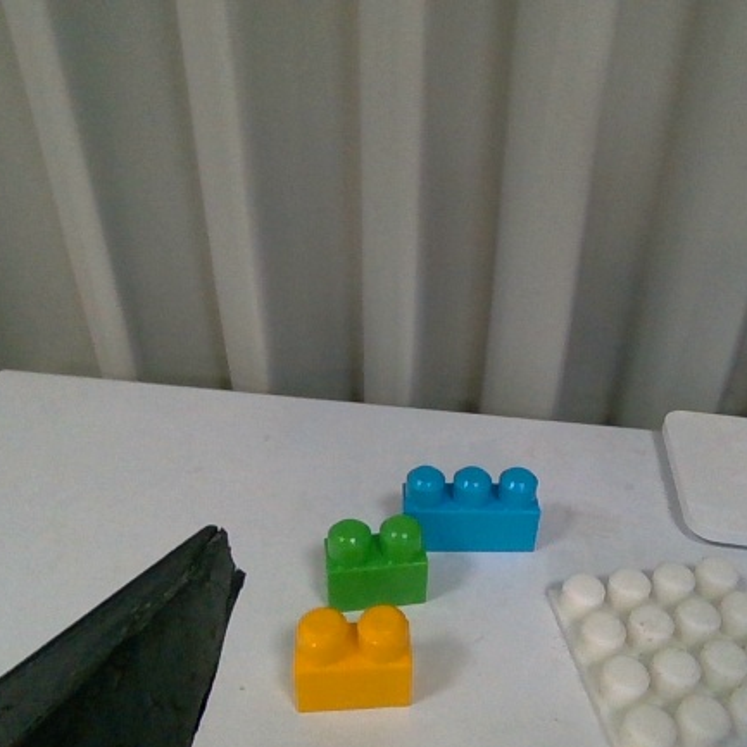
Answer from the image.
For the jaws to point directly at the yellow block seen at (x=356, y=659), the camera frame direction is down.
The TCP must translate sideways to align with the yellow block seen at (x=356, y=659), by 6 cm left.
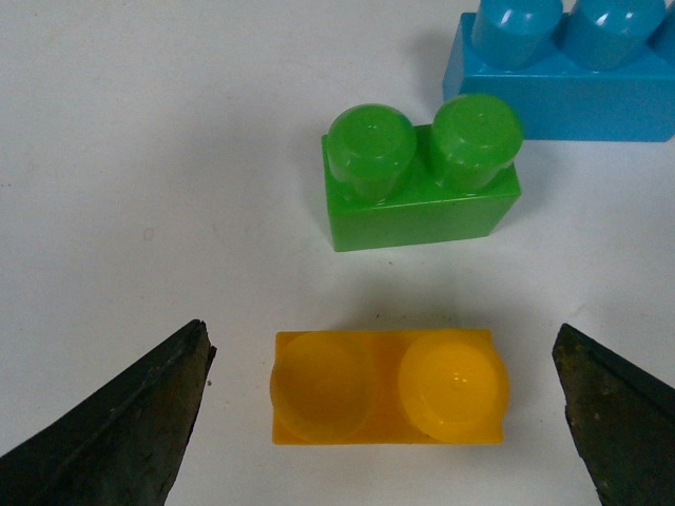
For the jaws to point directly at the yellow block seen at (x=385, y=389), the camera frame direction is down.
